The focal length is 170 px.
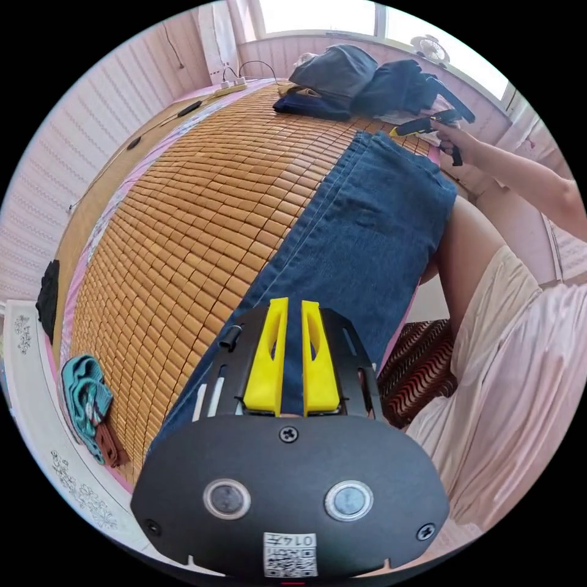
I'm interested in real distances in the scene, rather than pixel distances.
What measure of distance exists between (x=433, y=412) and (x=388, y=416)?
0.430 feet

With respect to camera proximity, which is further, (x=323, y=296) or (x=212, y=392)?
(x=323, y=296)

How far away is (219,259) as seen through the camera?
296 mm

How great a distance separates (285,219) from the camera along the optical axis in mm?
300

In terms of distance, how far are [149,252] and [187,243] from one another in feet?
0.39

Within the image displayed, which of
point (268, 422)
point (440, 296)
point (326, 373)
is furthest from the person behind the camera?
point (440, 296)

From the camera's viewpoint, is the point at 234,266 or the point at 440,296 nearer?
the point at 234,266

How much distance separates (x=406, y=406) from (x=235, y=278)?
451 millimetres

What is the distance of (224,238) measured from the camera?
0.30 meters

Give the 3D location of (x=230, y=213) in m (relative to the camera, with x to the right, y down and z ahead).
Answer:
(-0.134, -0.178, 0.314)

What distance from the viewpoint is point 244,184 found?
12.78 inches

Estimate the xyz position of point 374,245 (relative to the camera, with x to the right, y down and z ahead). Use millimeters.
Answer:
(136, -93, 271)

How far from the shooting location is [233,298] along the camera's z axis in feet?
0.92

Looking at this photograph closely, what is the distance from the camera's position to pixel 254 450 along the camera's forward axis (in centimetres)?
4.0

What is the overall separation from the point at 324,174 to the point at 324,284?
0.825 ft

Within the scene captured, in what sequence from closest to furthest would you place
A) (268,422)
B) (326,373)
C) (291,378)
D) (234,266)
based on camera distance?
(268,422)
(326,373)
(291,378)
(234,266)

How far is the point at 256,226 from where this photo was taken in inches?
11.88

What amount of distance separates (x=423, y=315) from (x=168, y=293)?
113.3 centimetres

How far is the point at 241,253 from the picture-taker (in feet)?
0.97

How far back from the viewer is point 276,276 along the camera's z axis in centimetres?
27.4

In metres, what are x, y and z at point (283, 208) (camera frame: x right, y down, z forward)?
(-0.024, -0.175, 0.303)

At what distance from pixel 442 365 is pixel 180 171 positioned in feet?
2.86
